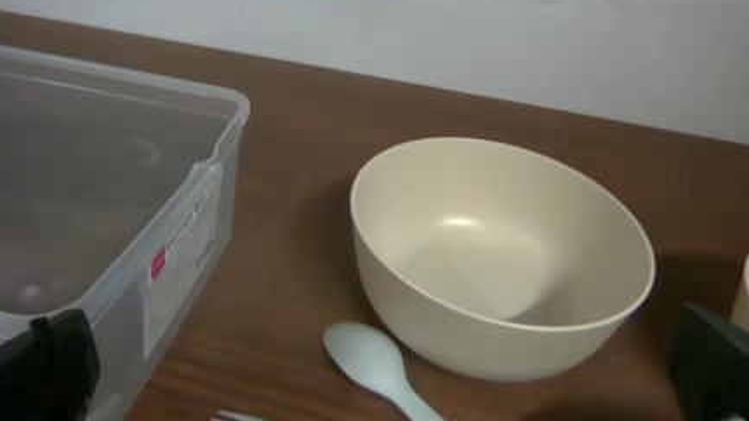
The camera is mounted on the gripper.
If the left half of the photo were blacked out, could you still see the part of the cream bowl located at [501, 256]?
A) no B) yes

B

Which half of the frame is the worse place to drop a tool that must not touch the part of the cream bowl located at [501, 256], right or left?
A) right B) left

A

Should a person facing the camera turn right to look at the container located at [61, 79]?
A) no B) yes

B

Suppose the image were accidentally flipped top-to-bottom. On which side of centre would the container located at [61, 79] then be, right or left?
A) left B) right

A

